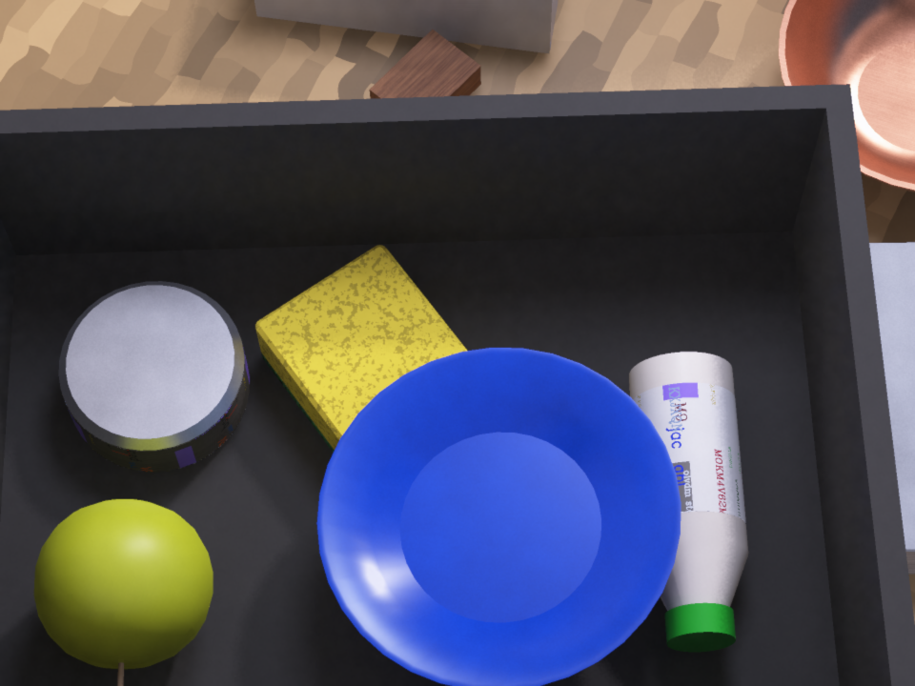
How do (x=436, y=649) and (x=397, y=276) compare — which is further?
(x=397, y=276)

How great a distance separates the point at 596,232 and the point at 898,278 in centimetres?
14.5

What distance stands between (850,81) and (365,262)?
10.55 inches

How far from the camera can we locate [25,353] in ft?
3.47

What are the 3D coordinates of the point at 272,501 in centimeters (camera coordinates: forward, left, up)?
(102.5, 8.5, -7.3)

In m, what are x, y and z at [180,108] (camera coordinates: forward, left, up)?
(0.977, 0.121, 0.103)

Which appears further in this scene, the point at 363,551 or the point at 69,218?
the point at 69,218

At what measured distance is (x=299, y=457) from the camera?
1034mm

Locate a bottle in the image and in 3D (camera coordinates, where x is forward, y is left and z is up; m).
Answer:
(706, 491), at (0.975, -0.109, -0.065)

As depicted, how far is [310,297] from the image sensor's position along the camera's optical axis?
1.03m

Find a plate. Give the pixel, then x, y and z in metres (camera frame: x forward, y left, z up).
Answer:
[498, 518], at (0.976, -0.018, -0.077)

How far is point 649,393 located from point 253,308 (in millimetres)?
199

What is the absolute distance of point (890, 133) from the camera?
1101mm

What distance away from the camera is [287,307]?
102.7cm

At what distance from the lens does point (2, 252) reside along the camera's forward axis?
1.05m

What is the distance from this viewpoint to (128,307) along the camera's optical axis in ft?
3.37

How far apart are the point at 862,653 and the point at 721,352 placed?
7.21 inches

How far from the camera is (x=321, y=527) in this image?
37.96 inches
